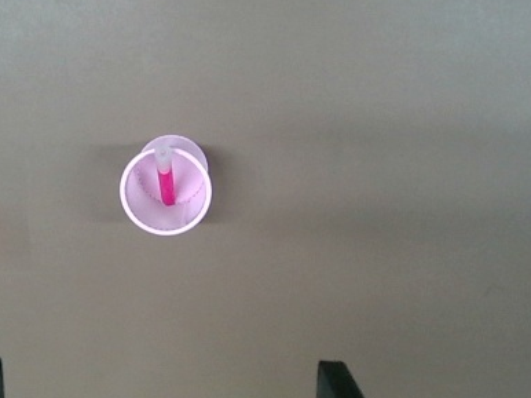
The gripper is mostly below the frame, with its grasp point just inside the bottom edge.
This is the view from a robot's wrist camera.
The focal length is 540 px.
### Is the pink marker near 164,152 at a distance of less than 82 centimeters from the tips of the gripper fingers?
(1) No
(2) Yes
(2) Yes

